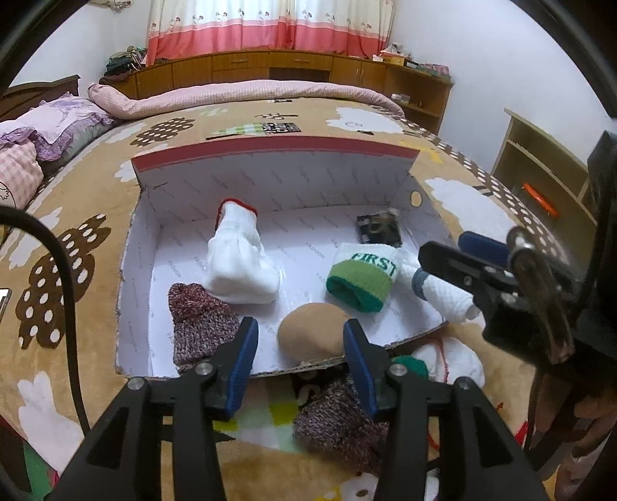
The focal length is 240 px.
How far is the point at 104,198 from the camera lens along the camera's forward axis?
32.6 centimetres

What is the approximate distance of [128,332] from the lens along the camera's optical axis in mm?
130

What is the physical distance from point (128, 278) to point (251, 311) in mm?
102

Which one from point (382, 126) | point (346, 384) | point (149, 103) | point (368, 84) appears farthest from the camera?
point (368, 84)

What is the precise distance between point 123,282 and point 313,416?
0.156m

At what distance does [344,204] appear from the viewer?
0.265 m

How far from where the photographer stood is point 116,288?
7.35 inches

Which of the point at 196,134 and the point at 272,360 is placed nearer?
the point at 272,360

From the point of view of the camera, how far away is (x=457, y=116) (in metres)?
1.300

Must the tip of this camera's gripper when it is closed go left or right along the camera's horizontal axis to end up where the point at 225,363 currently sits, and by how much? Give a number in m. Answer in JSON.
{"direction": "left", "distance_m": 0.028}

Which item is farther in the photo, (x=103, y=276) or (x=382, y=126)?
(x=382, y=126)

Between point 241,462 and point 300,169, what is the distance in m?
0.252

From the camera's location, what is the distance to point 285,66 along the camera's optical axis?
1.624m

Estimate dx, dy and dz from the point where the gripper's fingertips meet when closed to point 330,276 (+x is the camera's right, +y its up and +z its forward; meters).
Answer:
(0.025, 0.025, 0.053)

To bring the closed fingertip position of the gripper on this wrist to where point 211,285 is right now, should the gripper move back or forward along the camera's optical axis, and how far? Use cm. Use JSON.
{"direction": "forward", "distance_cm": 2.9}

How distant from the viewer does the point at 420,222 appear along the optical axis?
229mm

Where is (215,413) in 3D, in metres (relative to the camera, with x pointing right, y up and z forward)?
(-0.028, -0.050, 0.063)

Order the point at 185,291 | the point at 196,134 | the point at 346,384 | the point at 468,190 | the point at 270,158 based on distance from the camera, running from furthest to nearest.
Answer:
the point at 196,134 → the point at 468,190 → the point at 270,158 → the point at 185,291 → the point at 346,384

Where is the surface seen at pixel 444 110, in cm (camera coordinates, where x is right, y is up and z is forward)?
(124.2, 130.9, 140.0)

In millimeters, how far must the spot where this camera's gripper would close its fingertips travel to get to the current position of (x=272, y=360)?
54

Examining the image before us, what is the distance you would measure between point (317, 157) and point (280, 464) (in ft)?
0.836

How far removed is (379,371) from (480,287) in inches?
2.53

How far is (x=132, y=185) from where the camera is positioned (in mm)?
351

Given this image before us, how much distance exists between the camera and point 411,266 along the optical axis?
181 mm

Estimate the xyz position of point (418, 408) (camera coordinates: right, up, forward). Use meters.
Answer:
(0.036, -0.044, 0.054)

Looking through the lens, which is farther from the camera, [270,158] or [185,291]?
[270,158]

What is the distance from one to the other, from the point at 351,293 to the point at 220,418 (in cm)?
14.5
